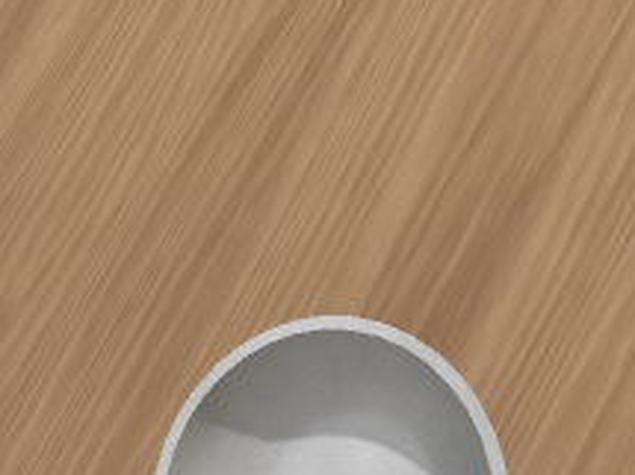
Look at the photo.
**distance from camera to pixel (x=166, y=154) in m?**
0.253

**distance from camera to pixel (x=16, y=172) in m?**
0.274

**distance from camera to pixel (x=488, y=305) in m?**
0.201

